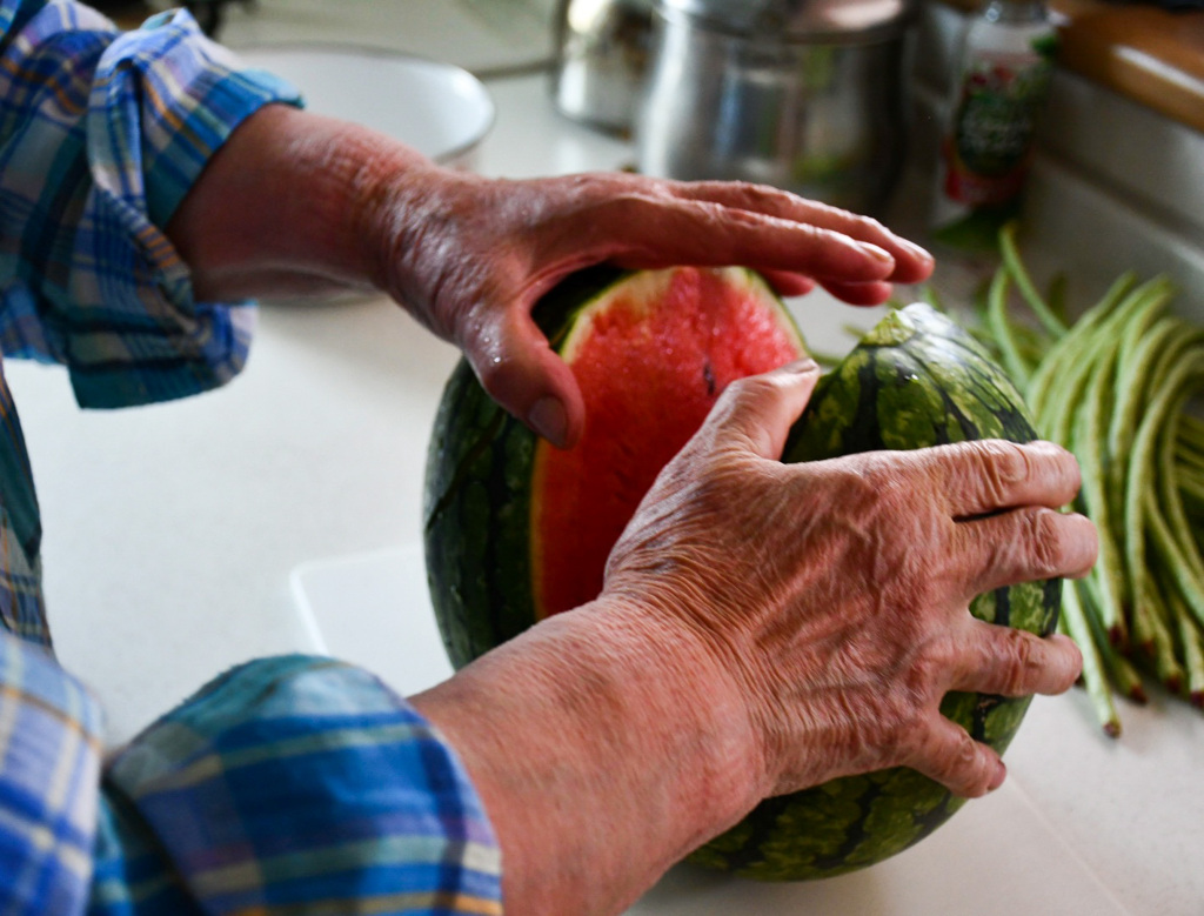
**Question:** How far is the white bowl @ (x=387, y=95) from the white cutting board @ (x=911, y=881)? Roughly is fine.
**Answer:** About 63 cm, straight-line.

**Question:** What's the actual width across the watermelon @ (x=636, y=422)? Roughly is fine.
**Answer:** About 22 cm, judging by the image.

